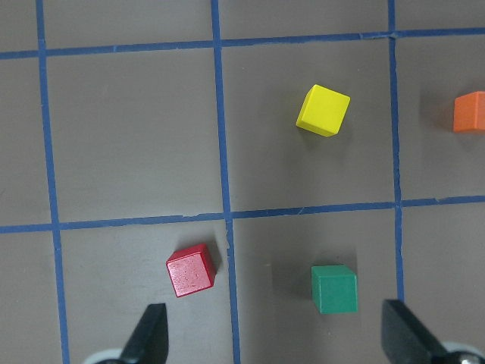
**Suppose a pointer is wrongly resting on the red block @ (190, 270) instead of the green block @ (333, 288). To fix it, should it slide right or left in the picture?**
right

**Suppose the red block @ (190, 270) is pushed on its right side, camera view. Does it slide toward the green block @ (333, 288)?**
no

